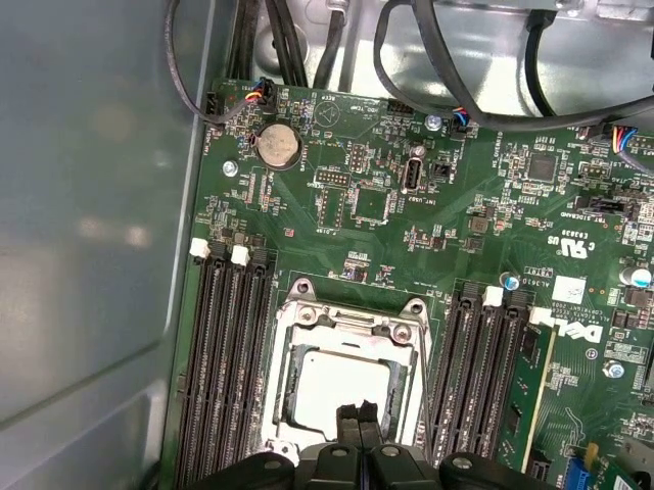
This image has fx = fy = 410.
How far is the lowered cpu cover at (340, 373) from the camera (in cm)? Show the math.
True span ≈ 7.7 cm
Opposite edges: (271, 364), (427, 385)
Span in pixels = √((427 − 271)² + (385 − 364)²) = 157 px
Depth = focal length × true span / span in pixels = 410 × 7.7 / 157 = 20.1 cm
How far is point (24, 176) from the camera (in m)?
0.110
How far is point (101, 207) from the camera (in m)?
0.143
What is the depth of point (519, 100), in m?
0.196
